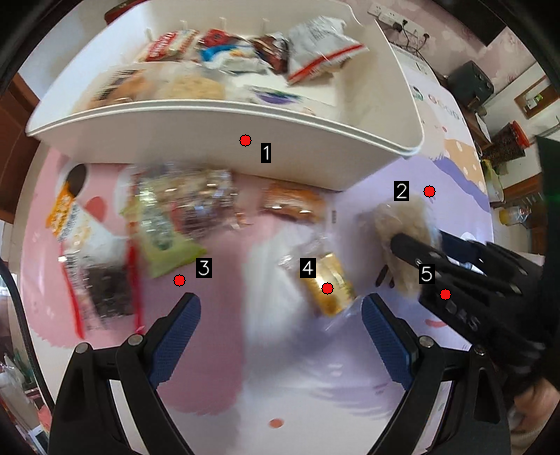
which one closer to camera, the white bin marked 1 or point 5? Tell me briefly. Point 5 is in front.
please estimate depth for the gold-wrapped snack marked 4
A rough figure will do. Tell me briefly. Looks like 146 millimeters.
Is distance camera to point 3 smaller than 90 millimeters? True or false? False.
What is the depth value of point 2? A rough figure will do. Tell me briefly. 193 millimeters from the camera.
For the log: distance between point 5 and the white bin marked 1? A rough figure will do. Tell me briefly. Just about 132 millimeters.
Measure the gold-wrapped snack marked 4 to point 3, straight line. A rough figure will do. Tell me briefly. About 109 millimeters apart.
